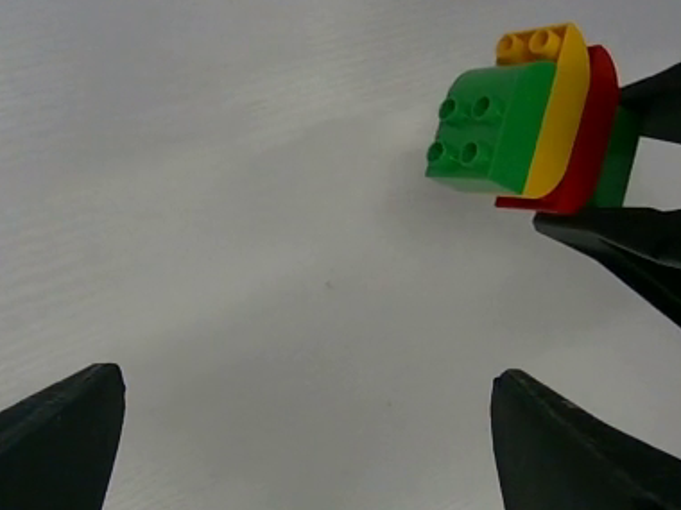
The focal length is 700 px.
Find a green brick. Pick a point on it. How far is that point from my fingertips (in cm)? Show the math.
Where the fingertips would meet: at (302, 382), depth ≈ 14.9 cm
Green brick: at (491, 111), depth ≈ 23.3 cm
Forward = object depth - fingertip depth = 23.3 - 14.9 = 8.4 cm
Right of the fingertips ≈ 6.0 cm
Down from the fingertips ≈ -8.1 cm
Straight-line distance = √(forward² + right² + down²) = √(8.4² + 6.0² + (-8.1)²) = 13.1 cm
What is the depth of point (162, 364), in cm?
30.3
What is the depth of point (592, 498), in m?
0.092
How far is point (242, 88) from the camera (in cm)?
30.5
